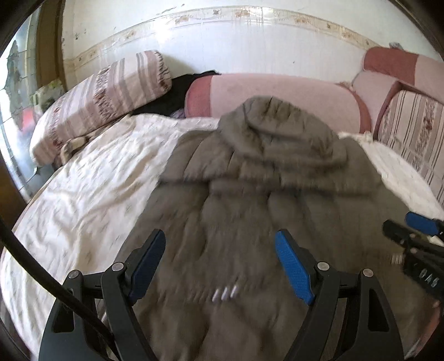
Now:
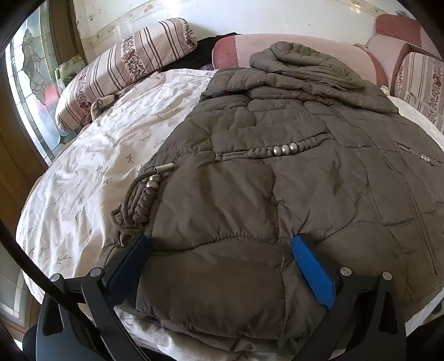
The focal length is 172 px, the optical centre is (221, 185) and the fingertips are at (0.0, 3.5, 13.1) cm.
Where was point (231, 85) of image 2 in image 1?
[187, 175]
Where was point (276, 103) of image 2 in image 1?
[233, 210]
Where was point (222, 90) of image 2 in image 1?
[178, 178]
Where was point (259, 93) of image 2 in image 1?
[218, 186]
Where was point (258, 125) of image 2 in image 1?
[206, 251]
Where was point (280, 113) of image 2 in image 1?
[234, 231]
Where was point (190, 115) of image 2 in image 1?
[139, 225]
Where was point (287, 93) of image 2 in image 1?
[250, 188]
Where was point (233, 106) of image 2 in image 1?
[184, 212]
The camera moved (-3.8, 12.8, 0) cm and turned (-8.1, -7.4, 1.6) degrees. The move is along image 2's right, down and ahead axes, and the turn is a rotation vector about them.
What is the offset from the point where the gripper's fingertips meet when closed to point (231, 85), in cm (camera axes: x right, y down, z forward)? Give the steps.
Match in image 1: (187, 175)
Lens distortion: too large to triangulate
Depth ≈ 27.9 cm
Right of the camera ≈ 1.9 cm
Down from the camera ≈ -18.6 cm
Offset = (right, down, depth) - fingertips = (1.9, -18.6, 27.9) - (0.0, 3.5, 13.1) = (1.9, -22.1, 14.8) cm
Between the fingers? no
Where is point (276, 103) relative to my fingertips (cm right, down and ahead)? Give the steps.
Match in image 1: (233, 210)
Lens distortion: too large to triangulate
Depth ≈ 23.7 cm
Right of the camera ≈ 8.7 cm
Down from the camera ≈ -12.8 cm
Offset = (right, down, depth) - fingertips = (8.7, -12.8, 23.7) - (0.0, 3.5, 13.1) = (8.7, -16.3, 10.6) cm
Between the fingers? no
